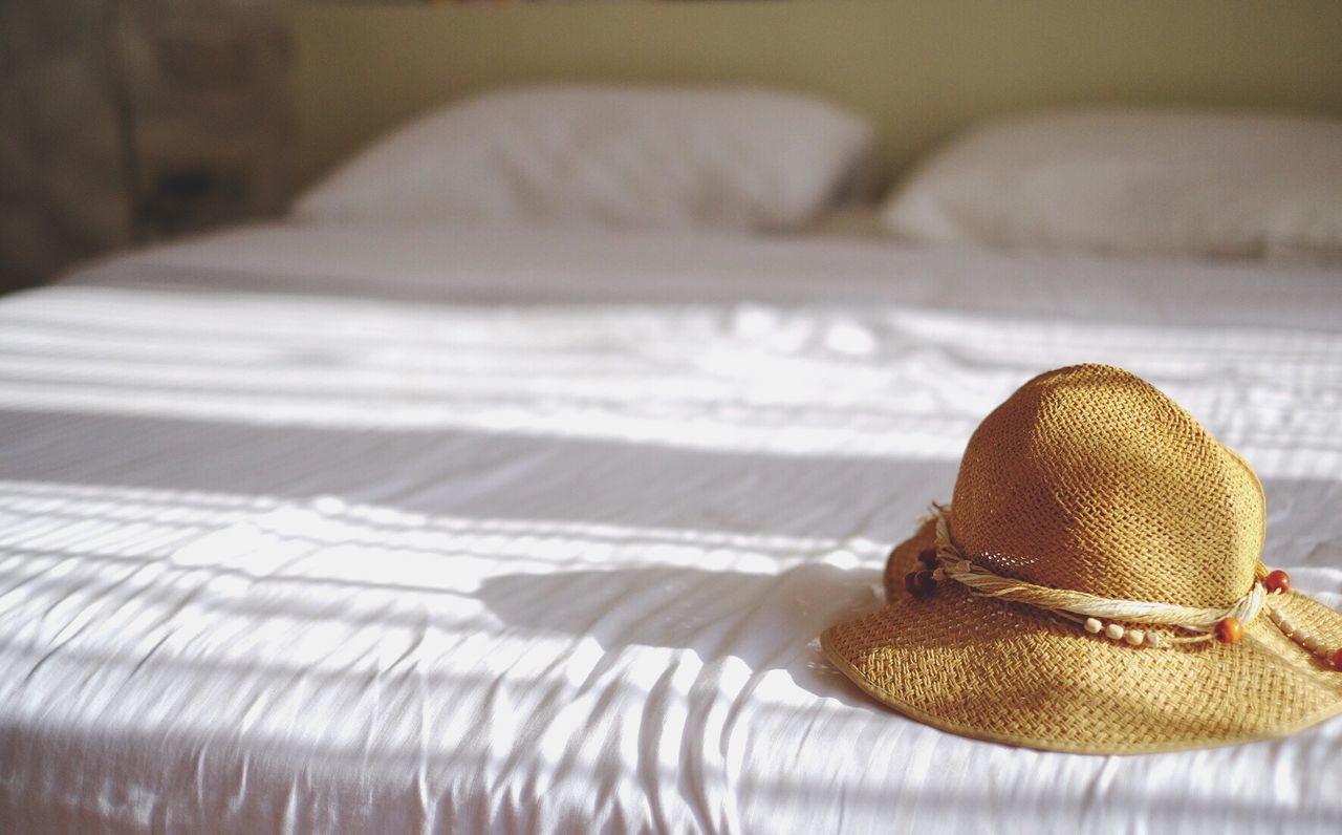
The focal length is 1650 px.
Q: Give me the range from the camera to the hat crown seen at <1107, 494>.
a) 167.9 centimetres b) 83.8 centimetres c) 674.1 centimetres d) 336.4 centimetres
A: b
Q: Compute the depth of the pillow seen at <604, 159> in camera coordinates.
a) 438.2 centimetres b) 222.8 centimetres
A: b
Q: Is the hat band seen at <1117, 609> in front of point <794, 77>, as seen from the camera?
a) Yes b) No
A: a
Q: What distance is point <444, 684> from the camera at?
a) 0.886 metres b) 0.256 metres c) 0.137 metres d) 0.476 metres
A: a
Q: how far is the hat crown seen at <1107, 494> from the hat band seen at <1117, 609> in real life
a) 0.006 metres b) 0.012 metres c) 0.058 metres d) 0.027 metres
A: c
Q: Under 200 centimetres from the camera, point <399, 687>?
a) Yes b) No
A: a
